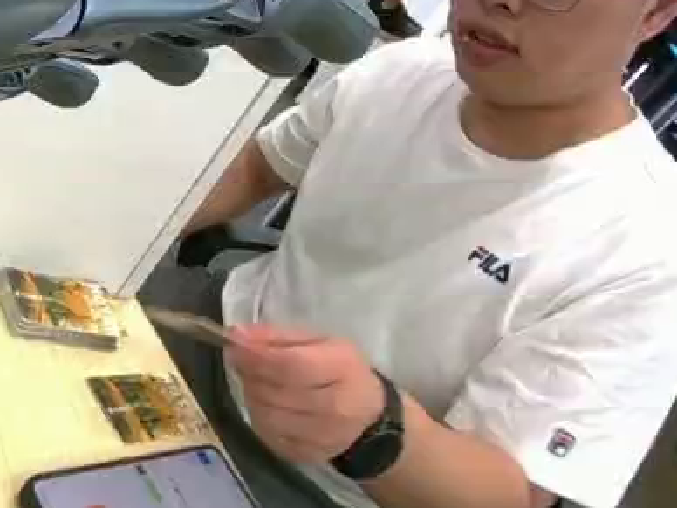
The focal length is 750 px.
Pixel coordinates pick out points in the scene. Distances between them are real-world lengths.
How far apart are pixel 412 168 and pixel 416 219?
0.151 feet

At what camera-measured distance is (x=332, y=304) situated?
732mm

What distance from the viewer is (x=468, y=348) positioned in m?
0.662

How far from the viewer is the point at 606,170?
64.8 centimetres

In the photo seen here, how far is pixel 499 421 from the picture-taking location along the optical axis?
24.26 inches

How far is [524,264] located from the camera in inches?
25.33

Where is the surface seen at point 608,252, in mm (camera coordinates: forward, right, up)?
(629, 204, 2)

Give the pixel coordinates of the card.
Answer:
(189, 327)

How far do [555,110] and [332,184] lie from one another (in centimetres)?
20.9

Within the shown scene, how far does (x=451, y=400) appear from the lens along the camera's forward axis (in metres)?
0.676

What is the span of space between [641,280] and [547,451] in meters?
0.148

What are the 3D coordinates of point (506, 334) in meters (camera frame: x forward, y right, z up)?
(0.648, 0.133, -0.065)

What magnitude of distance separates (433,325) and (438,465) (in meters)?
0.151

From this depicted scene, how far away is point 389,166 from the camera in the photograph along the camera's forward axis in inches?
27.81

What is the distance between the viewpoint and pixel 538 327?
0.632m
